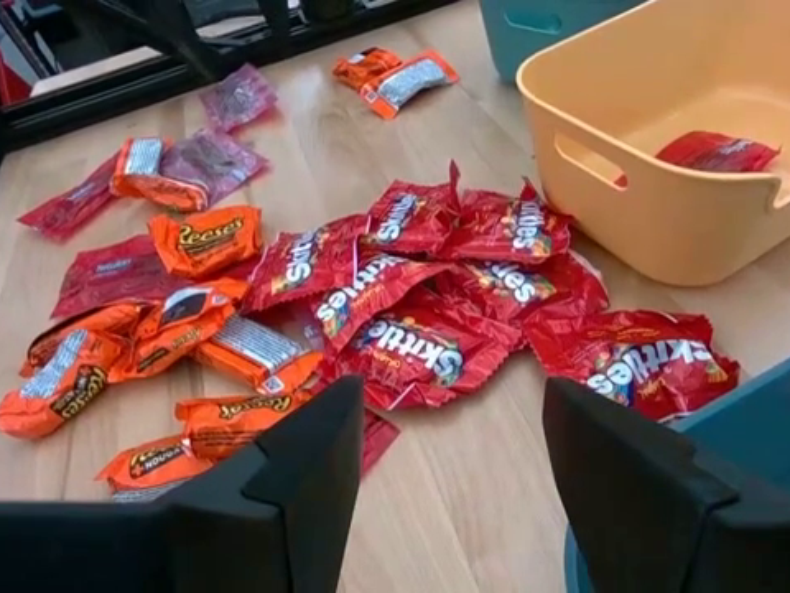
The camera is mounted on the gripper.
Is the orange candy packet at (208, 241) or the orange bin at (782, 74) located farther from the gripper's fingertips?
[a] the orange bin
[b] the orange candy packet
[a]
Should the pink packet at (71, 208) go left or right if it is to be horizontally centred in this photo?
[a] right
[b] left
[a]
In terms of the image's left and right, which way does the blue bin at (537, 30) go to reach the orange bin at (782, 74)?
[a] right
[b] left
[a]
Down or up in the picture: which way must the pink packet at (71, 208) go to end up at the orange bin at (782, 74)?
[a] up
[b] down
[a]
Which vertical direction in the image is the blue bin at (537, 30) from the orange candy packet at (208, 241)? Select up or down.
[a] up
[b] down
[a]
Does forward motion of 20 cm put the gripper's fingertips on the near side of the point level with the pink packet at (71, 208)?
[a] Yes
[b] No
[a]
